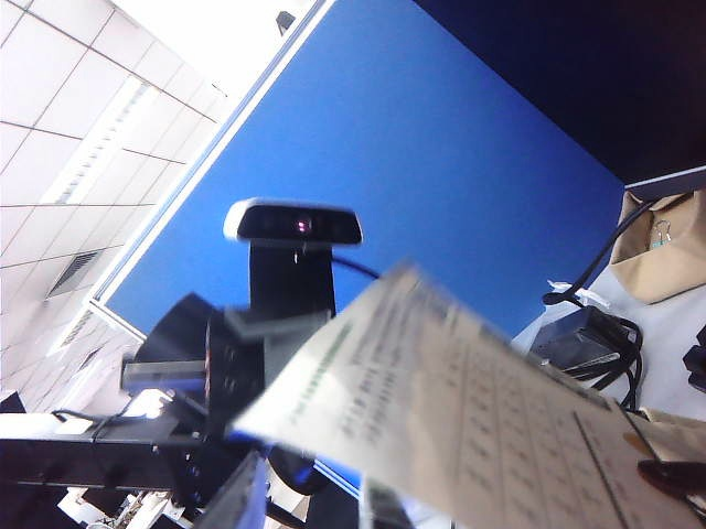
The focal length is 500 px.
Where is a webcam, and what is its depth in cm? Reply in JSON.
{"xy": [266, 223], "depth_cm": 27.2}
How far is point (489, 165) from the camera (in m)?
0.578
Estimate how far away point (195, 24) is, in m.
3.392
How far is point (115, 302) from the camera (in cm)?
57.2
